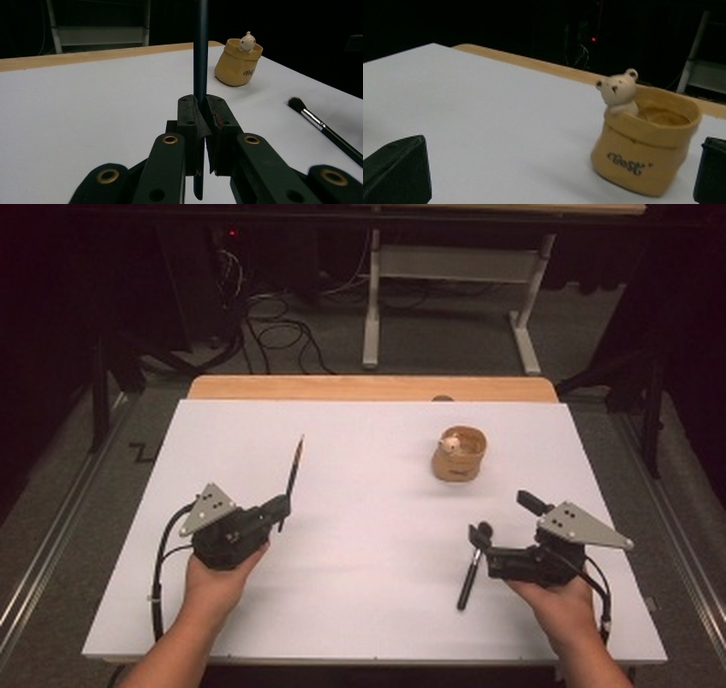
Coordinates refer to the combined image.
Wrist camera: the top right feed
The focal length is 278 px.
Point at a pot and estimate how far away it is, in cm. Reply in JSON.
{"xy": [642, 148], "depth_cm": 22.4}
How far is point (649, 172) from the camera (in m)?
0.234
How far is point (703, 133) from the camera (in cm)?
34.2
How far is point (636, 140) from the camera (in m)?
0.224
